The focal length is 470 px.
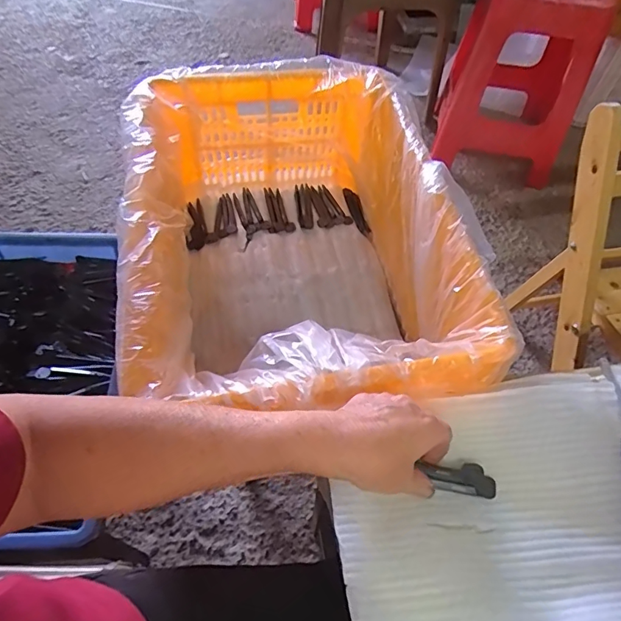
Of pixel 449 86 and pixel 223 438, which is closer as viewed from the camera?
pixel 223 438

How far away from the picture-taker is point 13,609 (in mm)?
303

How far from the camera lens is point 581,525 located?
36.6 centimetres

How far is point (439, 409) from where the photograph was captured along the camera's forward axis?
0.397 meters

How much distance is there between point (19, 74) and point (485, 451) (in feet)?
5.920

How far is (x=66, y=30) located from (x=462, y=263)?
1.772 m

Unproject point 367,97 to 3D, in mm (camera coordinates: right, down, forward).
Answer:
(78, -291, 634)

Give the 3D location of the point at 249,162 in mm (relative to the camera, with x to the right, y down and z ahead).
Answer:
(-97, -236, 738)

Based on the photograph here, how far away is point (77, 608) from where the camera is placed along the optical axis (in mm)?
329

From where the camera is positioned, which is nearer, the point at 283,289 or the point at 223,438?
the point at 223,438

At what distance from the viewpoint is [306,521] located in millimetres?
855

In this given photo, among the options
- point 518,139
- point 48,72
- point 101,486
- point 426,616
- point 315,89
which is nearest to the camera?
point 101,486

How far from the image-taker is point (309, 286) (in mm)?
673

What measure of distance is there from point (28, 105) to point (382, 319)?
1.395 m

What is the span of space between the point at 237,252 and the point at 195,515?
0.489 metres

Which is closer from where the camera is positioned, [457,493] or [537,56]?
[457,493]

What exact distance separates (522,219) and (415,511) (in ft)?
3.702

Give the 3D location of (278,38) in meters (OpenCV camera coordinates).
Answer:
(-0.117, -1.008, 1.708)

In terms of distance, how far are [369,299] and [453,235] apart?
20.0cm

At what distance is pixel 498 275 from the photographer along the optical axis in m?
1.187

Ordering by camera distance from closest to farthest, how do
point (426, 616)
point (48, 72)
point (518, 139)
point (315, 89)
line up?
point (426, 616), point (315, 89), point (518, 139), point (48, 72)

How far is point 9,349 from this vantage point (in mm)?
623

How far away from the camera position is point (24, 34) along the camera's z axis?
5.296 ft
